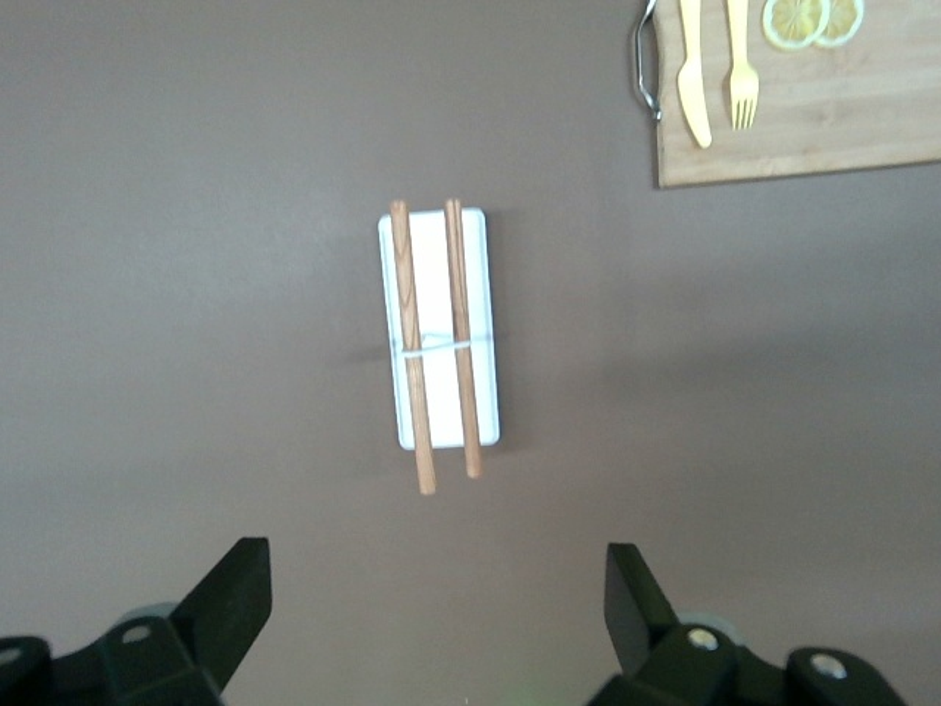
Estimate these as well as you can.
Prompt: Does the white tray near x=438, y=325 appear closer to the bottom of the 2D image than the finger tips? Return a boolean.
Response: False

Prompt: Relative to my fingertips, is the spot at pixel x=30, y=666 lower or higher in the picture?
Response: Lower

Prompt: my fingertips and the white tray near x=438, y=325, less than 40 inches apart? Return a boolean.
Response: True

